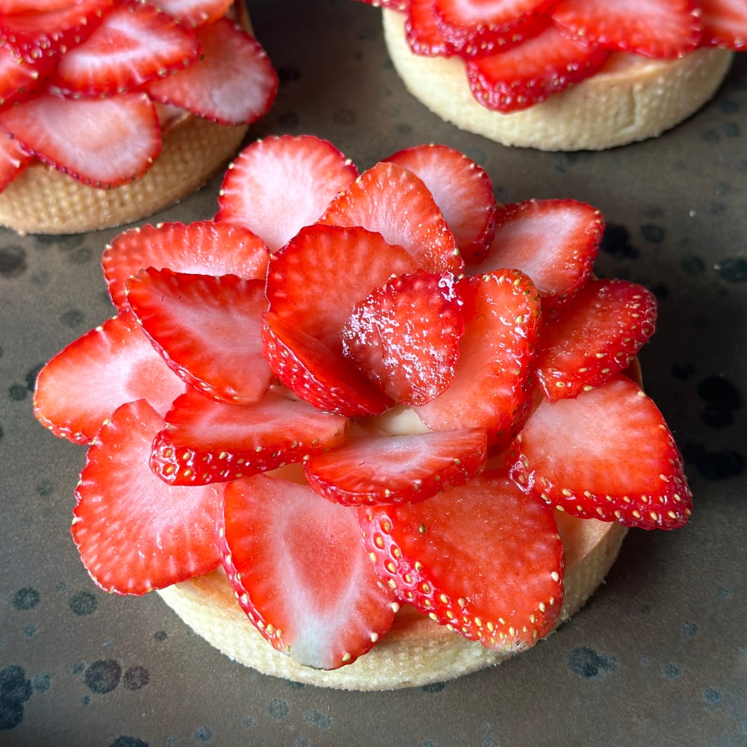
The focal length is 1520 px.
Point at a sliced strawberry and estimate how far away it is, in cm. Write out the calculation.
Location: (473, 559)
Edges: (358, 513), (562, 595)
Size in the image = sqrt((562 - 358)^2 + (595 - 513)^2) = 220 px
True size ≈ 3.3 cm
Depth = focal length * true size / size in the image = 1520 * 3.3 / 220 = 22.8 cm
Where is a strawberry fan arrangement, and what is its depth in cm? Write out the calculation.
Location: (361, 400)
Edges: (34, 405), (648, 400)
Size in the image = sqrt((648 - 34)^2 + (405 - 400)^2) = 614 px
True size ≈ 9.6 cm
Depth = focal length * true size / size in the image = 1520 * 9.6 / 614 = 23.8 cm
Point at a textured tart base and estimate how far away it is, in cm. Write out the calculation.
Location: (408, 628)
Edges: (211, 643), (599, 583)
Size in the image = sqrt((599 - 211)^2 + (643 - 583)^2) = 393 px
True size ≈ 6.5 cm
Depth = focal length * true size / size in the image = 1520 * 6.5 / 393 = 25.1 cm
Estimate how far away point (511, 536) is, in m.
0.233
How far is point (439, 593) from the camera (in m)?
0.227
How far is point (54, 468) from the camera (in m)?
0.291
